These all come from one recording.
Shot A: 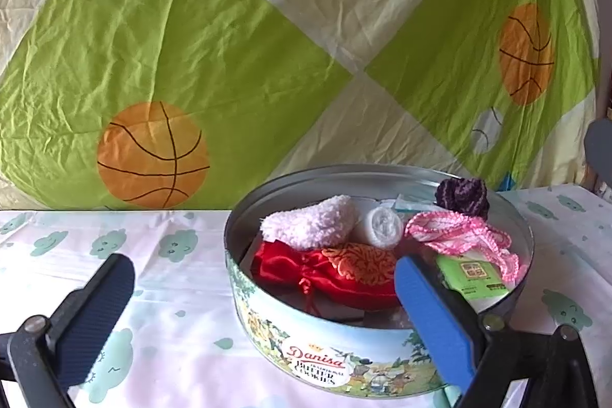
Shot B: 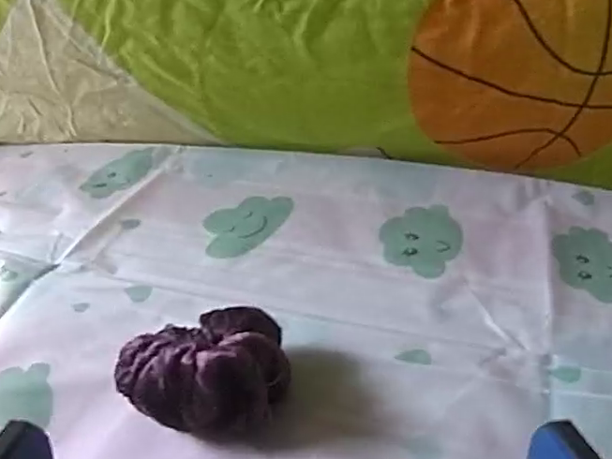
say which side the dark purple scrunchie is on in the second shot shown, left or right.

Left.

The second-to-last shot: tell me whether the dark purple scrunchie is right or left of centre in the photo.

Right.

